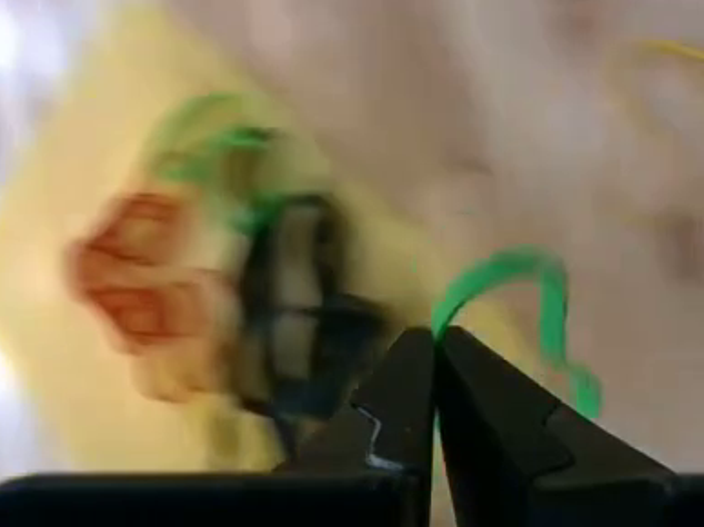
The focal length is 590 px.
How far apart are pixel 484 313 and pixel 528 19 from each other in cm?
13.4

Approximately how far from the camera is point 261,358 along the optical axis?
299mm

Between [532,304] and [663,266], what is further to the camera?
[532,304]

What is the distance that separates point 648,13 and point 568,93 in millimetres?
44

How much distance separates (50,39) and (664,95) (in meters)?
0.365

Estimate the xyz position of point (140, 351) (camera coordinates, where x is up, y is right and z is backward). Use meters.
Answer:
(-0.051, -0.121, -0.348)

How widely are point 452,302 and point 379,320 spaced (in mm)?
35

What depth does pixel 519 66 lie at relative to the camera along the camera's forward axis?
0.847 feet

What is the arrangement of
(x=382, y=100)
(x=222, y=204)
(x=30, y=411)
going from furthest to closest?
(x=30, y=411)
(x=222, y=204)
(x=382, y=100)

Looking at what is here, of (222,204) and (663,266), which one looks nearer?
(663,266)

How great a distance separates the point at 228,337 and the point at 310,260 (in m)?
0.066

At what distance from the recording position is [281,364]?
28.9cm

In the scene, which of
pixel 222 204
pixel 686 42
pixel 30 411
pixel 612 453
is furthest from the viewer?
pixel 30 411

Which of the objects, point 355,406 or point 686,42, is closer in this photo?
point 355,406

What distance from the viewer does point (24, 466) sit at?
0.393 m

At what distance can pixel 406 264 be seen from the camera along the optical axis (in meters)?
0.282

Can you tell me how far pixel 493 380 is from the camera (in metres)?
0.081

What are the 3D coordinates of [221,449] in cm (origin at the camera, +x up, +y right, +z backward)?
(-10.0, -7.0, -32.3)

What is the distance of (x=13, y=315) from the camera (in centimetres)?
39.5

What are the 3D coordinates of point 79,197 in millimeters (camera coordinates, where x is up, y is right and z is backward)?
(40, -162, -362)

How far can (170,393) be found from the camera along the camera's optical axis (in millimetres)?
340

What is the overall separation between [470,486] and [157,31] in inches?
13.38

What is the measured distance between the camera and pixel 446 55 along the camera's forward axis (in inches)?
10.73
